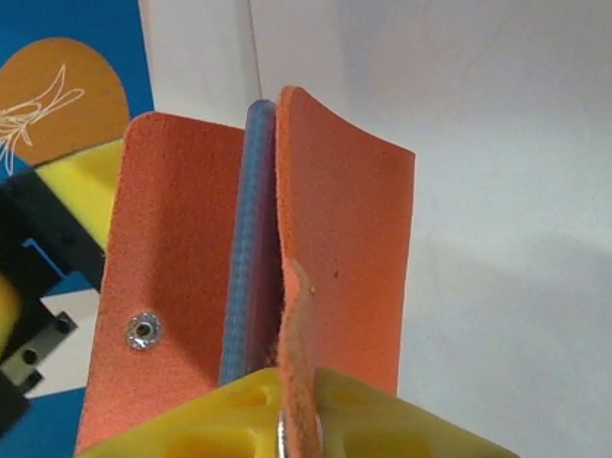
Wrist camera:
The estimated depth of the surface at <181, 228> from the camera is thirteen centimetres.
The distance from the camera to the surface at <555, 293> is twenty-one centimetres.
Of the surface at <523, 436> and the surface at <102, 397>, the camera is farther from the surface at <523, 436>.
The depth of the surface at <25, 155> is sixty-six centimetres.
